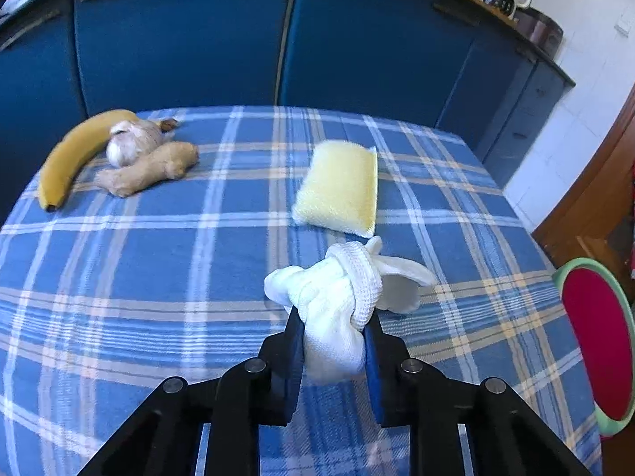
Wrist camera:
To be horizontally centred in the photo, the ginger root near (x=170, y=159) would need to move right.
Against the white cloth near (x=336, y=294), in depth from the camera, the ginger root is farther.
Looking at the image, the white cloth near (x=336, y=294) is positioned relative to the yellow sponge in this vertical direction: down.
